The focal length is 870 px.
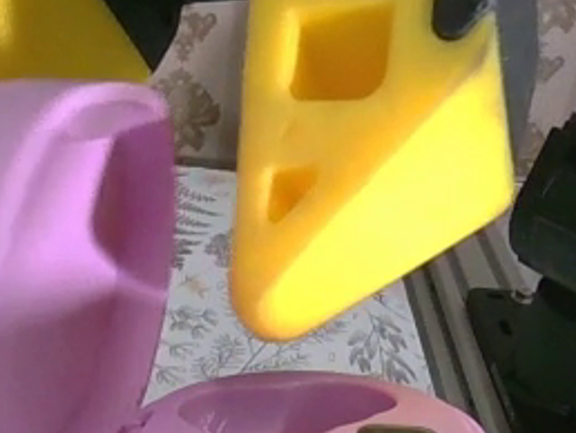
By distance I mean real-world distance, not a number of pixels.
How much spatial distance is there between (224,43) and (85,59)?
57.2 centimetres

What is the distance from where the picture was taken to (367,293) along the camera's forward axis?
10.1 cm

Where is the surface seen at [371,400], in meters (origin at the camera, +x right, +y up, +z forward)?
(0.009, -0.021, 0.097)

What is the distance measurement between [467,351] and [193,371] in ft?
0.545

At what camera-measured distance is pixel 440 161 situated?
0.301 ft

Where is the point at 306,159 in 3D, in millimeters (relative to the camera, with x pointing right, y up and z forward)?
(2, 6, 89)

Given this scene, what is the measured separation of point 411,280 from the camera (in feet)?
1.891

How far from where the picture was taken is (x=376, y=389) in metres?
0.098

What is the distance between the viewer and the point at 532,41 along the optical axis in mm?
118

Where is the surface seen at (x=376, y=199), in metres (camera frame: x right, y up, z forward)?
(0.009, 0.002, 0.089)

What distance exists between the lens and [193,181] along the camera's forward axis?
66.1 cm

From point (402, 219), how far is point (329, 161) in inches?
0.48

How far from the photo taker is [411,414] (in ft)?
0.302

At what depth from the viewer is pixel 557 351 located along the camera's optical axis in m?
0.440

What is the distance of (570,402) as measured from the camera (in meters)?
0.443
